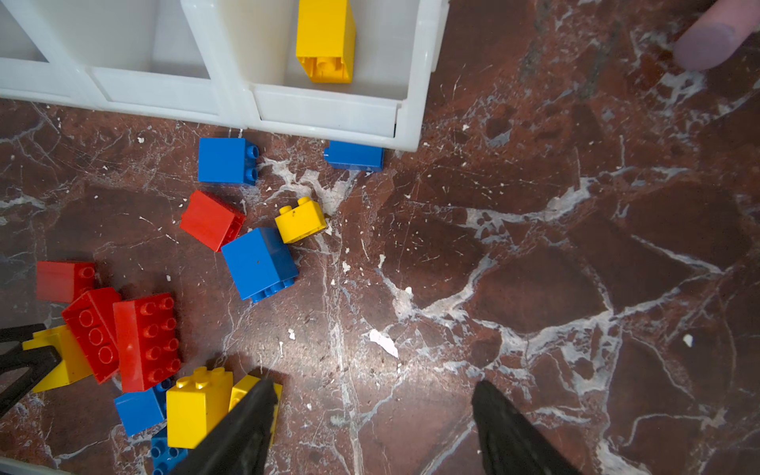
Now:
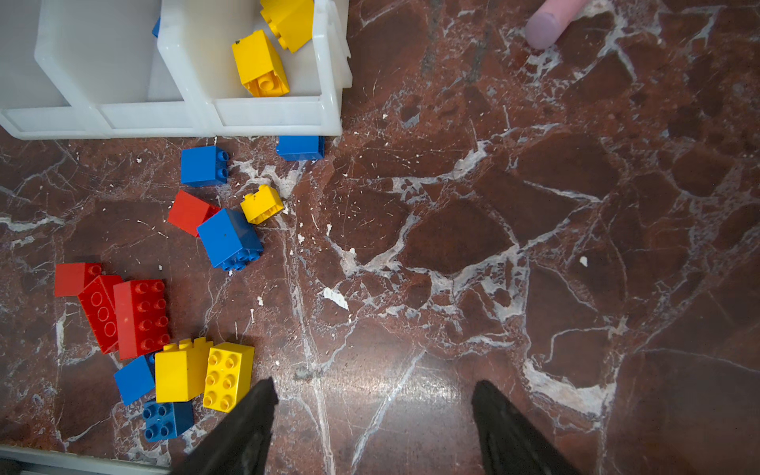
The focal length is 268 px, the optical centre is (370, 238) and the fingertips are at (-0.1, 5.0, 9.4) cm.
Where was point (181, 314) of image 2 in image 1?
[194, 336]
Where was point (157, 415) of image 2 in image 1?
[167, 454]
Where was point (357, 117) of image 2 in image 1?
[429, 124]
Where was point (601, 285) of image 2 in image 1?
[703, 370]
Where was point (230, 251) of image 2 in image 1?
[264, 283]
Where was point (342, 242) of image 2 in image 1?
[397, 279]
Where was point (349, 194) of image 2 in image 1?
[411, 221]
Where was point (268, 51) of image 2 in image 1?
[343, 31]
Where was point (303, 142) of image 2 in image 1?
[363, 153]
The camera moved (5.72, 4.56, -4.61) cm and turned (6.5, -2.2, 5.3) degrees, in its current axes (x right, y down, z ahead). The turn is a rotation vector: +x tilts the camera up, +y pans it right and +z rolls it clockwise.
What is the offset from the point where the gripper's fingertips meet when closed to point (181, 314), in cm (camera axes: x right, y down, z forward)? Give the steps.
Match in image 1: (194, 336)
Lens distortion: small
Without the rotation = (194, 336) rotated by (-6.5, 2.2, -5.3) degrees = (211, 385)
Parallax in y = 385 - 314 = 71 px
Pixels from centre = 385 - 238 = 147 px
Depth = (focal length * move down - pixels from centre * move ahead) / parallax = (268 * 4.56 - 147 * (-4.61)) / 71 = (1222.08 - (-677.67)) / 71 = 1899.75 / 71 = 26.8 cm
Right of the camera: about -18.9 cm
Down from the camera: about 7.1 cm
Offset = (right, down, depth) - fingertips = (-18.9, 7.1, 26.8) - (-0.1, 5.0, 9.4) = (-18.8, 2.1, 17.4) cm
Between the fingers? no
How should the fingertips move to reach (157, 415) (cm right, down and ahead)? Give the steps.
Match in image 1: (167, 454)
Lens distortion: small
Without the rotation = (167, 454) rotated by (-6.5, 2.2, -5.3) degrees = (185, 522)
Parallax in y = 522 - 415 = 107 px
Pixels from centre = 522 - 238 = 284 px
Depth = (focal length * move down - pixels from centre * move ahead) / parallax = (268 * 4.56 - 284 * (-4.61)) / 107 = (1222.08 - (-1309.24)) / 107 = 2531.32 / 107 = 23.7 cm
Right of the camera: about -18.9 cm
Down from the camera: about 14.7 cm
Offset = (right, down, depth) - fingertips = (-18.9, 14.7, 23.7) - (-0.1, 5.0, 9.4) = (-18.8, 9.7, 14.3) cm
Between the fingers? no
